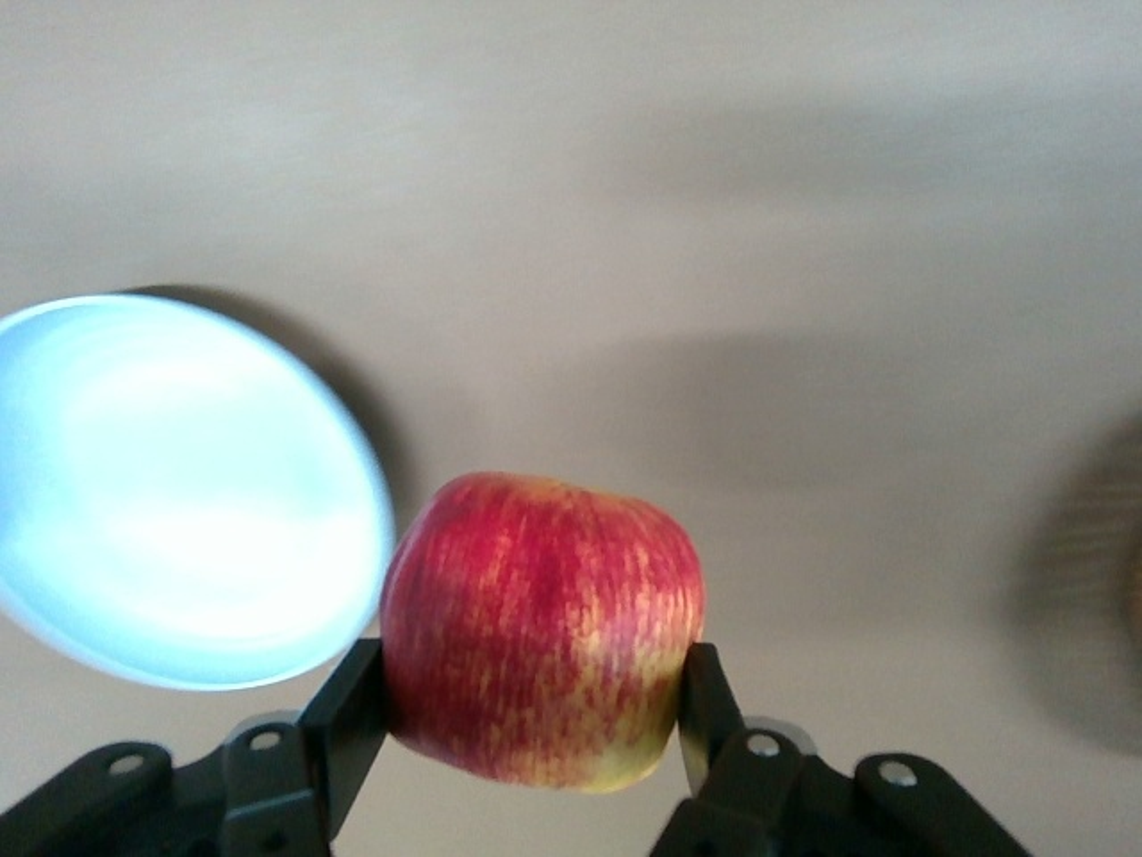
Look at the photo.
Prompt: With respect to the camera, is the blue plate at 170,490 moved farther or closer when it's brought to the apple?
Response: closer

Prompt: is the apple less than 30 millimetres across
Write 1 for yes and 0 for no.
Response: 0

Prompt: If the robot picked up the blue plate at 170,490, which horizontal direction would it need to carry it to reach the apple?
Response: right

